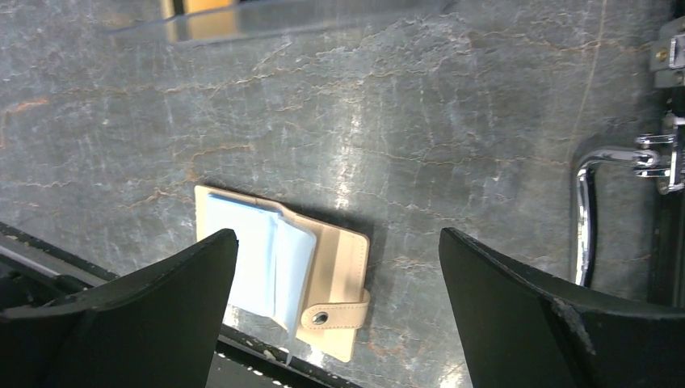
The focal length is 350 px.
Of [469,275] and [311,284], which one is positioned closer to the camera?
[469,275]

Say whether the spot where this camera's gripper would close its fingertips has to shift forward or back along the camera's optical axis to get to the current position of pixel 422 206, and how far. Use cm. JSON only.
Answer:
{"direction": "forward", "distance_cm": 8.2}

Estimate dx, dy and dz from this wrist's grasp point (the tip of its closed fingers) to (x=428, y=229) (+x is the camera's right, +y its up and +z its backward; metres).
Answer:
(0.060, -0.006, -0.084)

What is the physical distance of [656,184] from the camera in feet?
0.583

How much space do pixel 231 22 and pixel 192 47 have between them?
40 mm

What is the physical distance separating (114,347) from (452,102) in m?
0.200

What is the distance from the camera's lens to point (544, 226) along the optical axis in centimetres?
20.7

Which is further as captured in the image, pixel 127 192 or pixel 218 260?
pixel 127 192

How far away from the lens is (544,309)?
0.074m

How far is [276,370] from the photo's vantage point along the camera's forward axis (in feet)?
1.058

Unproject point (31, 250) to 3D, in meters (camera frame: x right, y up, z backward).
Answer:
(-0.375, -0.066, -0.419)

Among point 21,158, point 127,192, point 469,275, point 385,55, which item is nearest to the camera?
point 469,275

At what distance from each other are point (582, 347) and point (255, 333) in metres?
0.296

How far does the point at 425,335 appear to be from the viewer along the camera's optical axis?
0.830 feet

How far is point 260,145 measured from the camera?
0.265 meters

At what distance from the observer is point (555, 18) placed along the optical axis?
0.596ft

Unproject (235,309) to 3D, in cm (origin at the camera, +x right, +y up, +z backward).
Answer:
(-9.6, -10.4, -31.7)

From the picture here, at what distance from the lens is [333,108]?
0.237m

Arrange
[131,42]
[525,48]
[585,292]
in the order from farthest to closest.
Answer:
[131,42] > [525,48] > [585,292]

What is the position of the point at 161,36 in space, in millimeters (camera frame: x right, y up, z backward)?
(-142, 126, -274)

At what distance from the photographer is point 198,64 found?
0.268m

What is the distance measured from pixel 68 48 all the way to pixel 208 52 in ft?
0.524

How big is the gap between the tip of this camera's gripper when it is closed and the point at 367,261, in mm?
113

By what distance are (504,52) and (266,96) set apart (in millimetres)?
158

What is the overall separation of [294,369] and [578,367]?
296mm

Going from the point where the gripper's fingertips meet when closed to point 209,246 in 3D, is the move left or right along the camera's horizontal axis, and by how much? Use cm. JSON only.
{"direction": "left", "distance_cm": 4.4}

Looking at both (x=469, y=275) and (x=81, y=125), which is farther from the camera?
(x=81, y=125)
